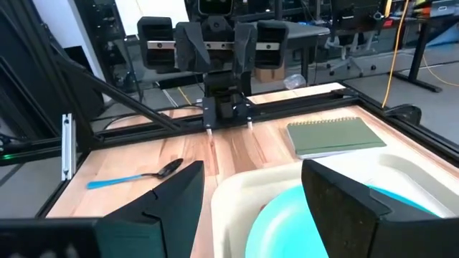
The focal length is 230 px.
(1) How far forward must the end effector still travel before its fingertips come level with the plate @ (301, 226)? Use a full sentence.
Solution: For the fingertips to be even with the plate @ (301, 226), the arm must advance 6.2 in.
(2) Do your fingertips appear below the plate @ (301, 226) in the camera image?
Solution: Nope.
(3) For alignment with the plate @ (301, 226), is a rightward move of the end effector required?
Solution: Yep
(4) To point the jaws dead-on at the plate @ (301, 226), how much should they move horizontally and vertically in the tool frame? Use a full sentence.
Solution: To center the plate @ (301, 226) on the tool axis, the gripper moves 3.2 in right and 7.1 in down.
